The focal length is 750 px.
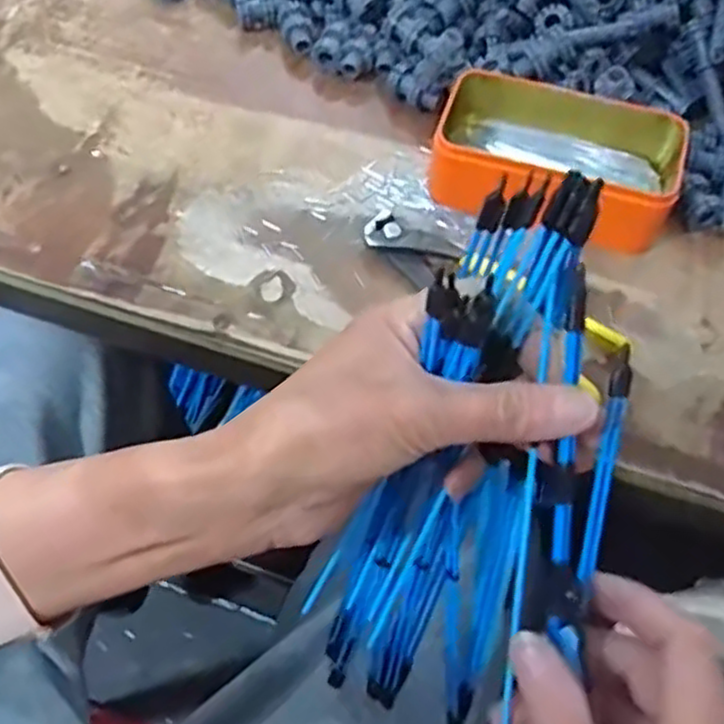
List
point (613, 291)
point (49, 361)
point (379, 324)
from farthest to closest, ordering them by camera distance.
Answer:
1. point (49, 361)
2. point (613, 291)
3. point (379, 324)

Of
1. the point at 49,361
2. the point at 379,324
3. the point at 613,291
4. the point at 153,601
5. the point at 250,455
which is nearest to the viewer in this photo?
the point at 250,455

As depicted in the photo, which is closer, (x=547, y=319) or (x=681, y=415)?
(x=547, y=319)

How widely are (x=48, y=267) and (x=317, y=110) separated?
20.3 centimetres

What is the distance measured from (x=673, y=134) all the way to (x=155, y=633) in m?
0.878

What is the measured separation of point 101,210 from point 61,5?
204 millimetres

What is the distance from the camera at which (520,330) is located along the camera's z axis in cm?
26.7

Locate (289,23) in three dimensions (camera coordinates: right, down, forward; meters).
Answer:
(-0.051, -0.236, 0.524)

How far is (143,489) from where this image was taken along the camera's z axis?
246mm

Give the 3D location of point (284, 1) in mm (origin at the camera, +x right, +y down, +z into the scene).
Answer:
(-55, -255, 531)

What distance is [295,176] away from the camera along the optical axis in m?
0.476

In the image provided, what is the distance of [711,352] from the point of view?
1.366 feet

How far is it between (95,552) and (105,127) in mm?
328

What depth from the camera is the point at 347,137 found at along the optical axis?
19.47 inches

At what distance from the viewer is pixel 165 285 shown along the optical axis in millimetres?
431

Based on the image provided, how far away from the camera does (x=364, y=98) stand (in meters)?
0.512

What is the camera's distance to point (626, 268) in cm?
44.1

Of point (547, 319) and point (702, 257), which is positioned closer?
point (547, 319)

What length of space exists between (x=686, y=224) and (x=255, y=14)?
0.328 m

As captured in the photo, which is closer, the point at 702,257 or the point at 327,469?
the point at 327,469

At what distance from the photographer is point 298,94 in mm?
512

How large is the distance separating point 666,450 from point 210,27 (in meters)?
0.427

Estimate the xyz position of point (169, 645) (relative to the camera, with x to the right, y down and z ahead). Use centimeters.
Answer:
(-25.6, 37.7, 99.9)
